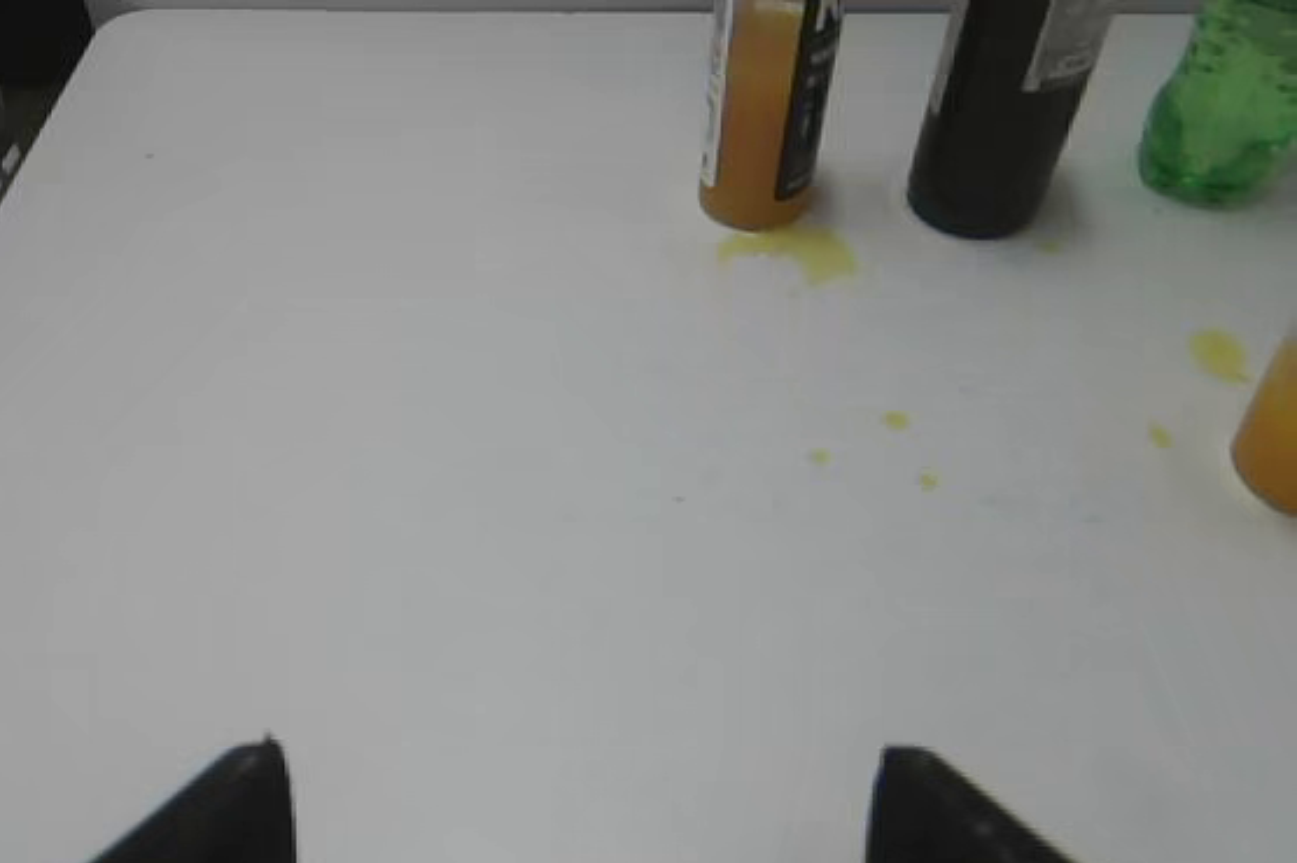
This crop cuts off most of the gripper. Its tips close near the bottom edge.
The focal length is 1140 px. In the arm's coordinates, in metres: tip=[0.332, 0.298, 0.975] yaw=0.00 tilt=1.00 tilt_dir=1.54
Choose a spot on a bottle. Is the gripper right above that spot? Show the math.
Bottle: pixel (770, 45)
Spot straight below the gripper: below the picture
Offset right in the picture ≈ 0.076 m
Offset up in the picture ≈ 0.342 m
Picture right, in the arm's axes = (cos(yaw), sin(yaw)) = (cos(0.00), sin(0.00)) = (1.000, 0.000)
Picture up, in the arm's axes = (-sin(yaw), cos(yaw)) = (0.000, 1.000)
Move = offset right × picture right + offset up × picture up = 0.076 × (1.000, 0.000) + 0.342 × (0.000, 1.000) = (0.076, 0.342) m
Goal = tip + move = (0.332, 0.298) + (0.076, 0.342) = (0.408, 0.640) m
Length of the move = √(0.076² + 0.342²) = 0.350 m
Lined up (within 0.02 m)? 0.350 ≥ 0.02, so no
